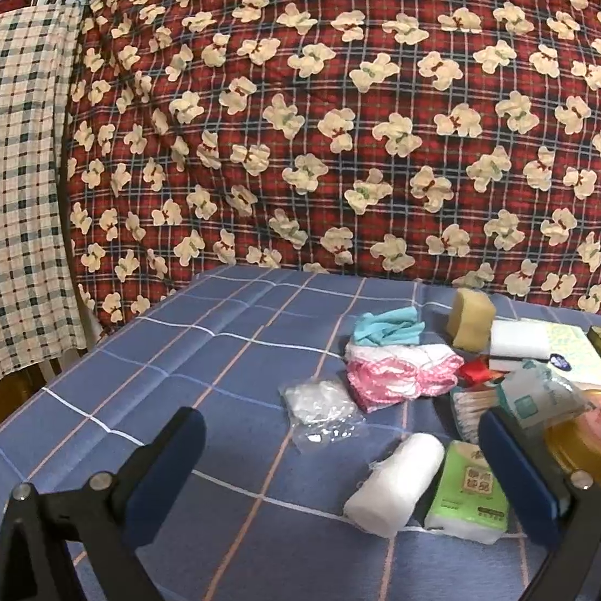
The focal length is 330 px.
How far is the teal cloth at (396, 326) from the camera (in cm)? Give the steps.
Physical span ~ 7.3 cm
Edge pixels: (353, 328), (424, 325)
Apparent span = sqrt((424 - 353)**2 + (328 - 325)**2) = 71 px
Distance = focal length * physical span / apparent span = 330 * 7.3 / 71 = 33.9 cm
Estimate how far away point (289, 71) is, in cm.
42.7
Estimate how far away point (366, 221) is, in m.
0.531
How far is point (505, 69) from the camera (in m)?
0.369
